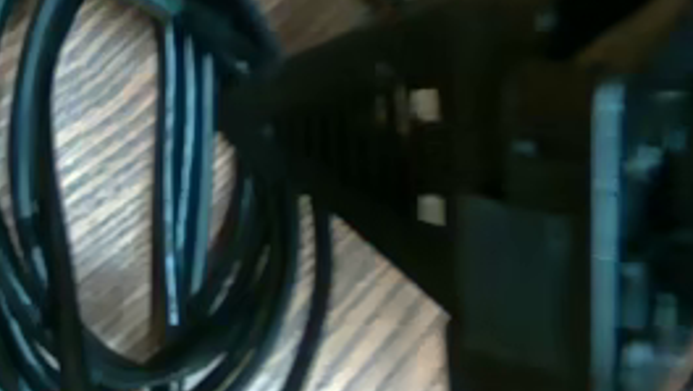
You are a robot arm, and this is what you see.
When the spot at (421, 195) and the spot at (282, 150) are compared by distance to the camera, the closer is the spot at (421, 195).
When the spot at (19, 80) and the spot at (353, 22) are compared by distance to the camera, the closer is the spot at (19, 80).
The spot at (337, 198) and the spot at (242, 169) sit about 36 mm from each other.
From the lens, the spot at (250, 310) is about 210 mm away.
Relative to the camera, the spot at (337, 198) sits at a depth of 187 mm.
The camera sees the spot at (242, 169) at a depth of 213 mm.
